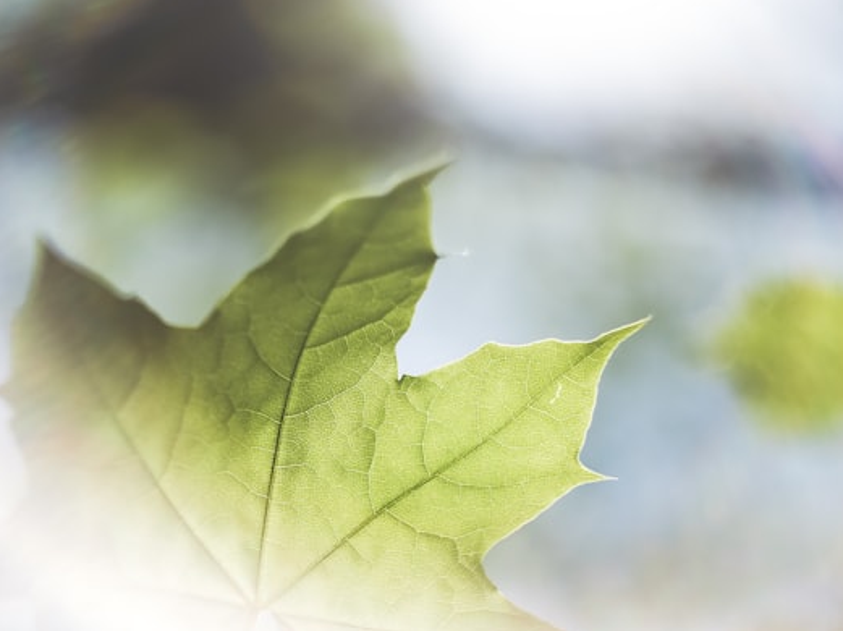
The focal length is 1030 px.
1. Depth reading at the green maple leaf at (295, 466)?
Around 15.3 centimetres.
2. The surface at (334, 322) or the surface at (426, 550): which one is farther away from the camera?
Looks like the surface at (426, 550).
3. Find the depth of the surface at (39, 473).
Close to 15.5 centimetres.
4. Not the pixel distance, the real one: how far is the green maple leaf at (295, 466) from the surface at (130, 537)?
It's about 3.1 centimetres.
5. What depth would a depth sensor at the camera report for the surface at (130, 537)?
Close to 16.4 centimetres.
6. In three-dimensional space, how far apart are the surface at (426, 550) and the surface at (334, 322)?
It's about 4.1 centimetres.
